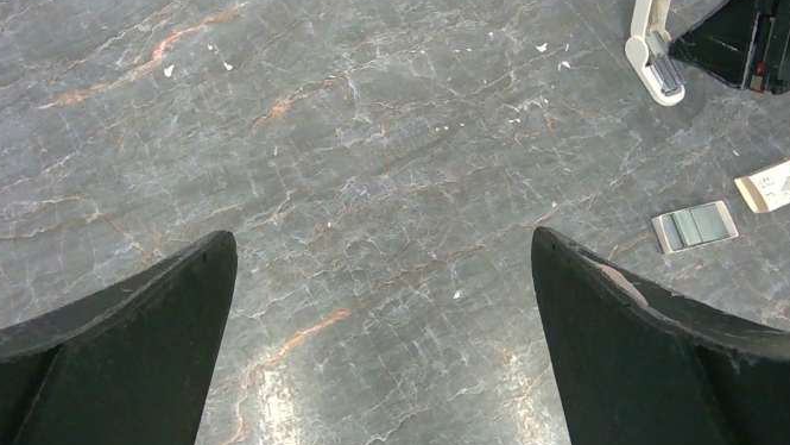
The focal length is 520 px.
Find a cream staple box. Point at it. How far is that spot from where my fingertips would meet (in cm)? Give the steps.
Where the fingertips would meet: at (381, 241), depth: about 14.9 cm
Cream staple box: at (781, 183), depth: about 40.2 cm
Forward = object depth - fingertip depth = 40.2 - 14.9 = 25.3 cm
Right of the fingertips: about 31.3 cm
Down from the fingertips: about -1.3 cm
Straight-line distance = sqrt(forward^2 + right^2 + down^2) = sqrt(25.3^2 + 31.3^2 + (-1.3)^2) = 40.3 cm
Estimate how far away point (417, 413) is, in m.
0.345
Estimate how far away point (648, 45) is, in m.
0.427
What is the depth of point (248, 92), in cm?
41.4
